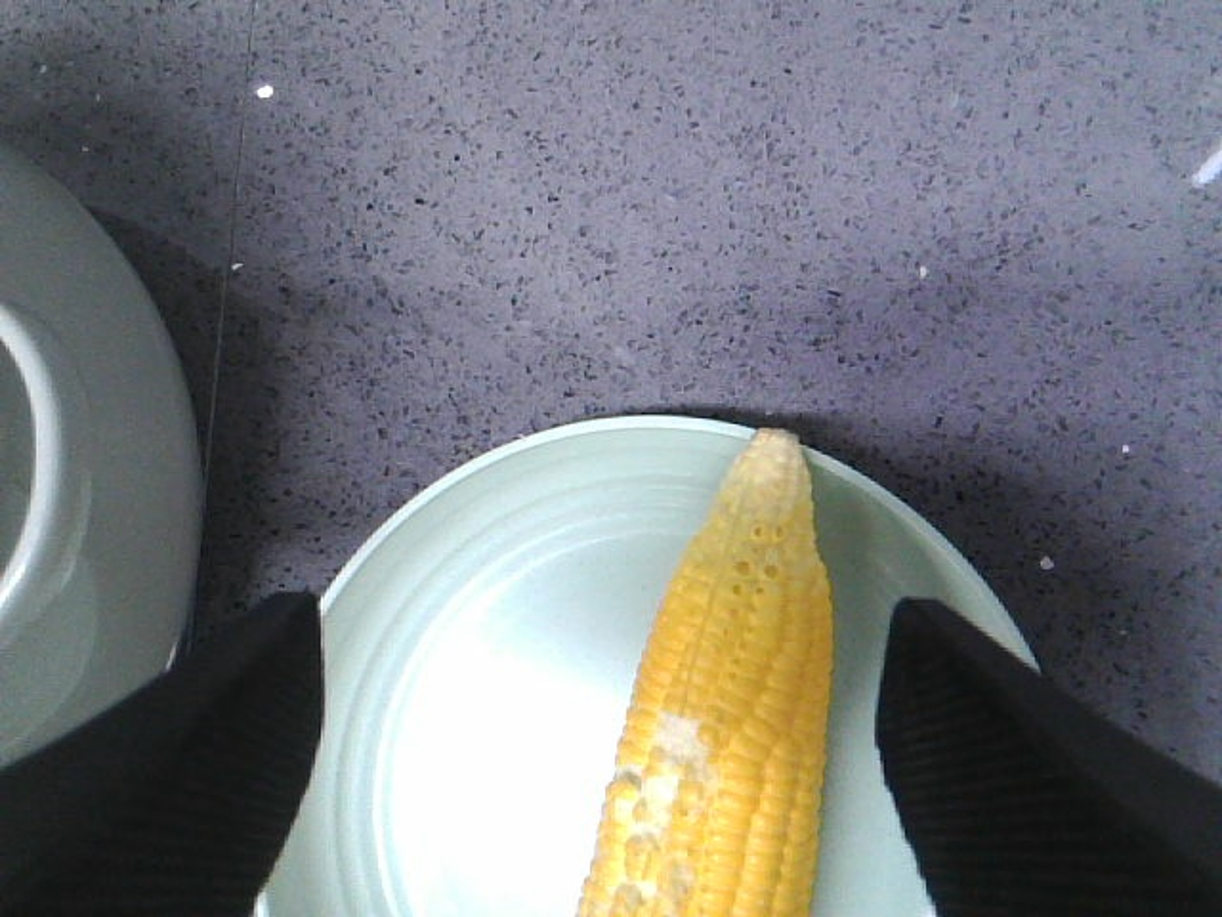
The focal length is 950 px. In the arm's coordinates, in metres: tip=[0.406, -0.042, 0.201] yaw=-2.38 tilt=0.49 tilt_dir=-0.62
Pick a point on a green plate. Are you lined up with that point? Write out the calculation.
Green plate: pixel (489, 619)
Going straight down, the gripper lands at: (649, 607)
Offset right in the picture ≈ -0.042 m
Offset up in the picture ≈ -0.005 m
Picture right, in the arm's axes = (cos(yaw), sin(yaw)) = (cos(-2.38), sin(-2.38)) = (-0.724, -0.690)
Picture up, in the arm's axes = (-sin(yaw), cos(yaw)) = (0.690, -0.724)
Move = offset right × picture right + offset up × picture up = -0.042 × (-0.724, -0.690) + (-0.005) × (0.690, -0.724) = (0.027, 0.033) m
Goal = tip + move = (0.406, -0.042) + (0.027, 0.033) = (0.433, -0.009) m
Distance to move = √(0.027² + 0.033²) = 0.043 m
Lined up (within 0.02 m)? 0.043 ≥ 0.02, so no
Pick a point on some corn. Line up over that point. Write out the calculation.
Corn: pixel (711, 810)
Going straight down, the gripper lands at: (649, 607)
Offset right in the picture ≈ 0.014 m
Offset up in the picture ≈ -0.034 m
Picture right, in the arm's axes = (cos(yaw), sin(yaw)) = (cos(-2.38), sin(-2.38)) = (-0.724, -0.690)
Picture up, in the arm's axes = (-sin(yaw), cos(yaw)) = (0.690, -0.724)
Move = offset right × picture right + offset up × picture up = 0.014 × (-0.724, -0.690) + (-0.034) × (0.690, -0.724) = (-0.034, 0.015) m
Goal = tip + move = (0.406, -0.042) + (-0.034, 0.015) = (0.372, -0.027) m
Distance to move = √((-0.034)² + 0.015²) = 0.037 m
Lined up before the move (within 0.02 m)? 0.037 ≥ 0.02, so no
